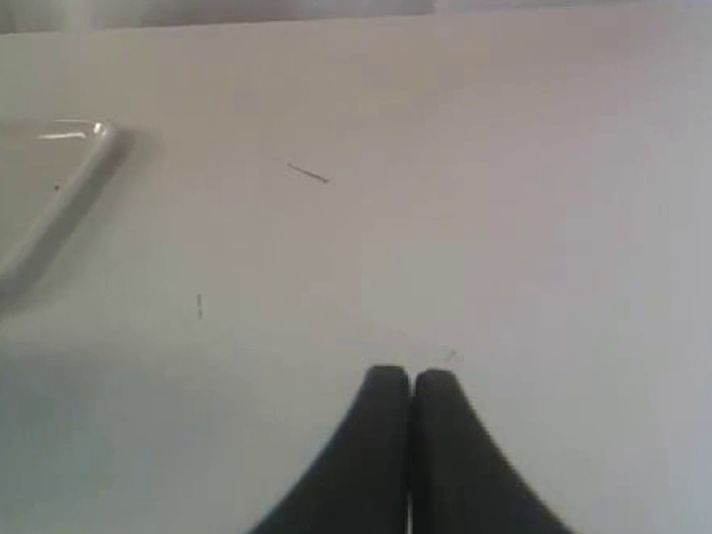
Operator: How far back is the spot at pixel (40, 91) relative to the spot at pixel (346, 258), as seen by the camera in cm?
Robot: 22.2 cm
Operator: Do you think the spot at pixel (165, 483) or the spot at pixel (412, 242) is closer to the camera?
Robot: The spot at pixel (165, 483)
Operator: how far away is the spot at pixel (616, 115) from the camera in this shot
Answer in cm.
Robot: 49.7 cm
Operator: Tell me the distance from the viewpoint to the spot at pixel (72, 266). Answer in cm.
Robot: 43.6 cm
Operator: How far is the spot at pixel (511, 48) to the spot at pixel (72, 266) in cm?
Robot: 36.1 cm
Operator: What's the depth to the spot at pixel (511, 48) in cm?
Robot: 60.1 cm
